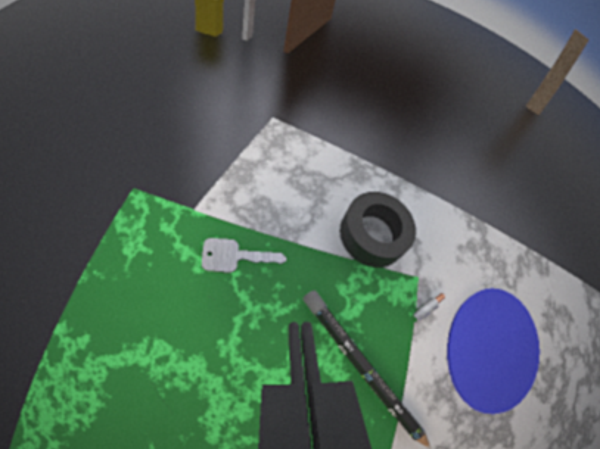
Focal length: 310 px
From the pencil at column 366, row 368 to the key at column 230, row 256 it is 4 inches.
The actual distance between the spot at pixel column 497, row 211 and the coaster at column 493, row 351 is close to 55 inches.
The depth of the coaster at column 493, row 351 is 8 inches.
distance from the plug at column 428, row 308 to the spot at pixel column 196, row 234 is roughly 7 inches
